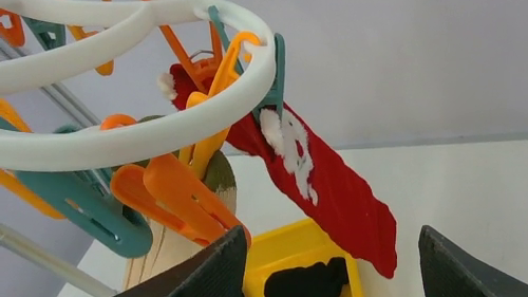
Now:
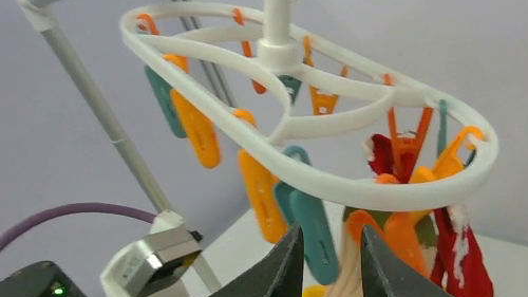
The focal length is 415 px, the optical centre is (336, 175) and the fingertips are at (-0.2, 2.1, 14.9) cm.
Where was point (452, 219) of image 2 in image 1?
[270, 142]
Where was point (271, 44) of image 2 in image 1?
out of view
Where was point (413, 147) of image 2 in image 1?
[212, 69]
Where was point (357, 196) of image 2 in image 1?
[82, 153]
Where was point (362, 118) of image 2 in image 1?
[103, 48]
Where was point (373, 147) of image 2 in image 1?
[173, 82]
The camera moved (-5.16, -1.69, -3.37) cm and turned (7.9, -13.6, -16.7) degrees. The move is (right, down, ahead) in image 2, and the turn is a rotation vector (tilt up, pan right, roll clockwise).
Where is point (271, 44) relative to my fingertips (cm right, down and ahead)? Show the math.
Match in image 1: out of view, so can't triangulate
Depth ≈ 24.8 cm
Right of the camera = (x - centre x) × depth / focal length = (271 - 336) × 24.8 / 415 = -3.9 cm
Down from the camera = (y - centre y) × depth / focal length = (44 - 175) × 24.8 / 415 = -7.8 cm
Offset = (right, down, depth) - fingertips = (-3.9, -7.8, 24.8) - (-0.2, 2.1, 14.9) = (-3.7, -9.9, 9.9) cm
Between the fingers? no
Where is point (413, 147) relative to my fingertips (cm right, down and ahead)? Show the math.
Match in image 1: (212, 69)
Lens distortion: small
Corrected for the turn = (212, 69) rotated by (-7.9, 13.6, 16.7) degrees = (340, 115)
Parallax in x = 340 - 413 = -73 px
Pixels from centre = 340 - 336 = 4 px
Depth = (focal length × move right - pixels from centre × move ahead) / parallax = (415 × (-5.16) - 4 × (-3.37)) / (-73) = (-2141.4 - (-13.48)) / (-73) = -2127.92 / (-73) = 29.1 cm
Right of the camera = (x - centre x) × depth / focal length = (413 - 336) × 29.1 / 415 = 5.4 cm
Down from the camera = (y - centre y) × depth / focal length = (147 - 175) × 29.1 / 415 = -2.0 cm
Offset = (right, down, depth) - fingertips = (5.4, -2.0, 29.1) - (-0.2, 2.1, 14.9) = (5.6, -4.1, 14.2) cm
Between the fingers? no
